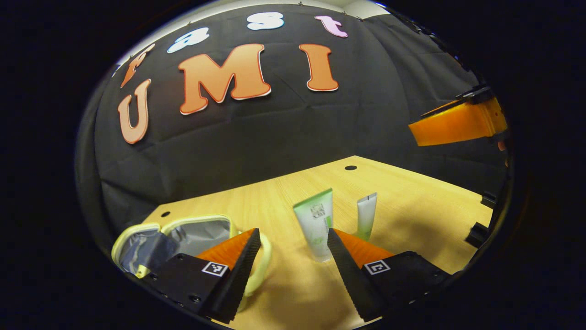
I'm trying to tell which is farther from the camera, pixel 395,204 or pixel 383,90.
Pixel 383,90
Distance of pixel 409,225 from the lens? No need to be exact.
22 centimeters
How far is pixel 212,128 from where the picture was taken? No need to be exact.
50 centimeters
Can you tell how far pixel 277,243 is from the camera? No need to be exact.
28 centimeters
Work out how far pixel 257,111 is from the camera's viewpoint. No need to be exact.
52 centimeters
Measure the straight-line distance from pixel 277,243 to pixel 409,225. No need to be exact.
30 centimeters
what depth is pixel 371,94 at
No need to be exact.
62 centimeters
